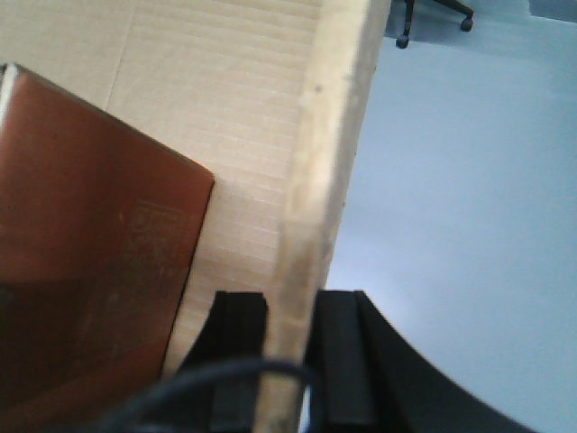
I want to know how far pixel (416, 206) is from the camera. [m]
1.070 m
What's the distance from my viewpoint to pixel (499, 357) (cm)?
103.1 cm
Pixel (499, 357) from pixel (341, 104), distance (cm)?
112.8 cm
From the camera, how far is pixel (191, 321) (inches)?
9.7 in
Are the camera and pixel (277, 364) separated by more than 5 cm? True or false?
true
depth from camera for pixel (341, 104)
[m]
0.080 m
